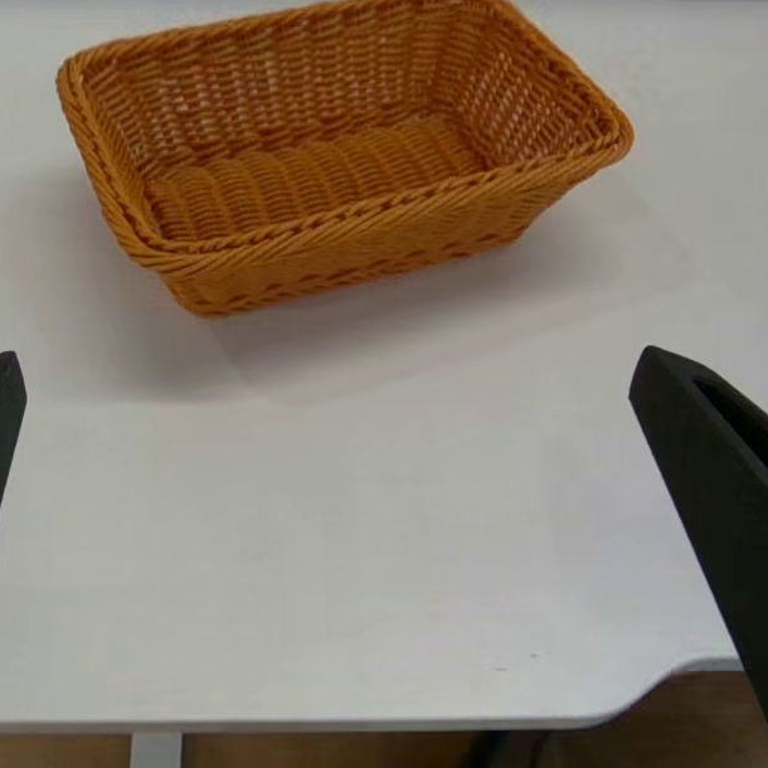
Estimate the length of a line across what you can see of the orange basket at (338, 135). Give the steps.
Physical span: about 17.9 cm
Opposite edges: (318, 3), (385, 276)
Span in pixels = sqrt((385 - 318)^2 + (276 - 3)^2) = 281 px
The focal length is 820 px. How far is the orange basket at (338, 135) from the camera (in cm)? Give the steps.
Distance = focal length * physical span / span in pixels = 820 * 17.9 / 281 = 52.2 cm
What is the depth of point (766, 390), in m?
0.46
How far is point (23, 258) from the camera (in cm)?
49.4
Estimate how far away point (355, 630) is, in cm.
37.3
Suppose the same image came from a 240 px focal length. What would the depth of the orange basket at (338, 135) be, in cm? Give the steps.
Distance = focal length * physical span / span in pixels = 240 * 17.9 / 281 = 15.3 cm
